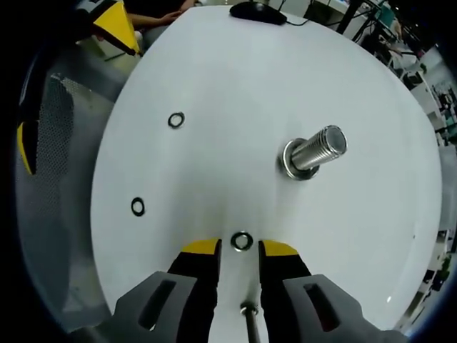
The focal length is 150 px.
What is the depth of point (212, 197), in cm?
12.9
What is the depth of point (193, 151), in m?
0.134
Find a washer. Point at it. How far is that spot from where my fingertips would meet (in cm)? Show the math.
Where the fingertips would meet: at (238, 244), depth: about 12.5 cm
Washer: at (243, 241), depth: about 12.4 cm
Forward = object depth - fingertip depth = 12.4 - 12.5 = -0.1 cm
Right of the fingertips: about 0.4 cm
Down from the fingertips: about -0.3 cm
Distance = sqrt(forward^2 + right^2 + down^2) = sqrt((-0.1)^2 + 0.4^2 + (-0.3)^2) = 0.5 cm
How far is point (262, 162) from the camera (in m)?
0.133
